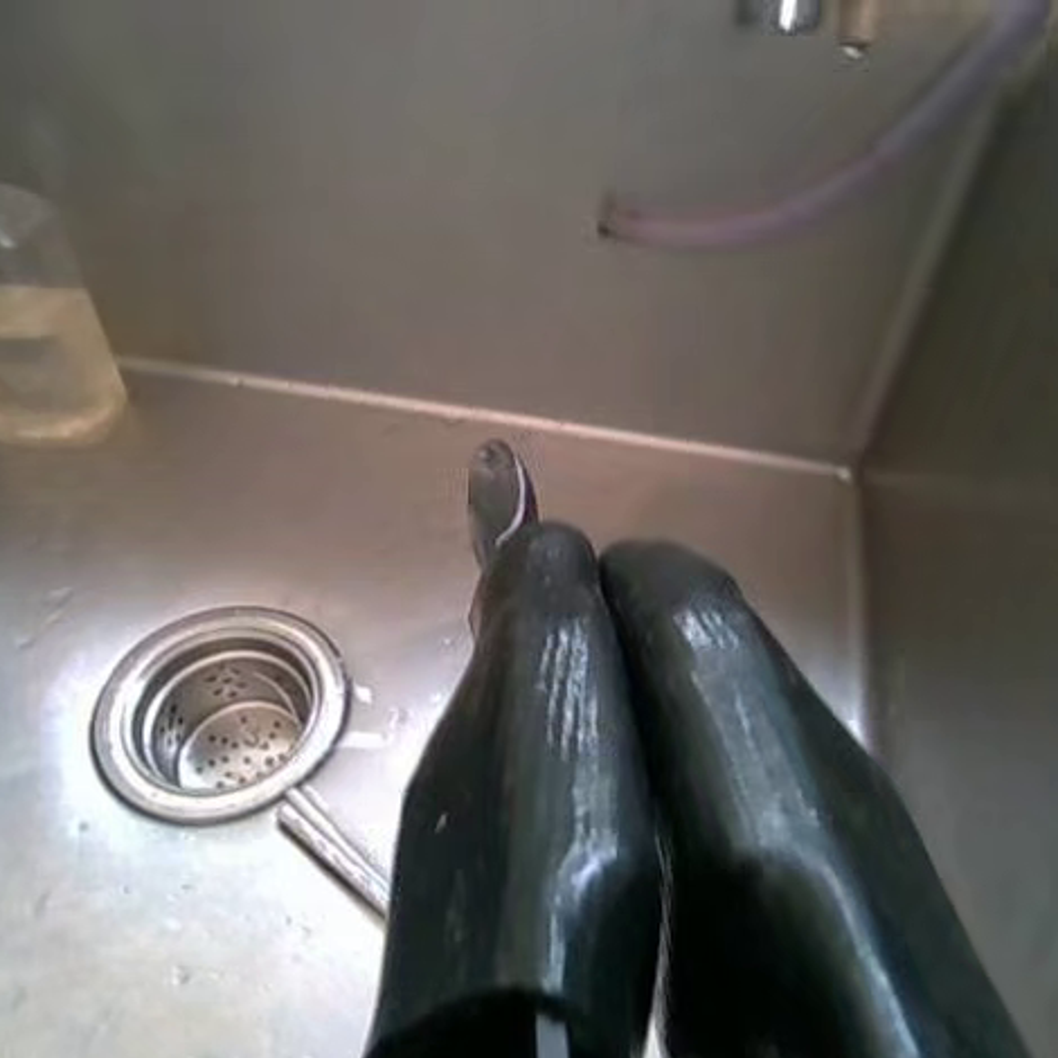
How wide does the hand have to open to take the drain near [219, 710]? Approx. 103 mm
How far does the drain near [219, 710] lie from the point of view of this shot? Approx. 381 mm
